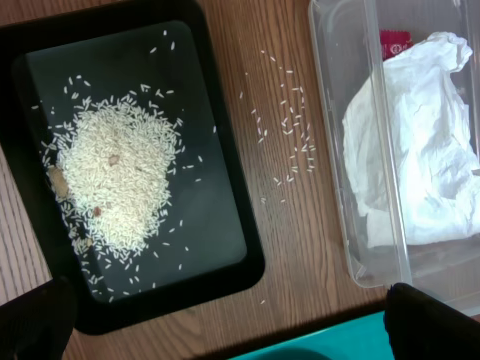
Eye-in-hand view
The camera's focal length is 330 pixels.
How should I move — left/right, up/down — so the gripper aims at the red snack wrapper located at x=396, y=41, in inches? 5.9 inches right, 2.3 inches up
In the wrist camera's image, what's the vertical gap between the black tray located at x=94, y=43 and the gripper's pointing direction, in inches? 2.2 inches up
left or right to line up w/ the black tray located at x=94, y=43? left
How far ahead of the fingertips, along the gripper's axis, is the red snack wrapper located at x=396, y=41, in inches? 9.8 inches
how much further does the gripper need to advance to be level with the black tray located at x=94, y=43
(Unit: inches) 9.7 inches
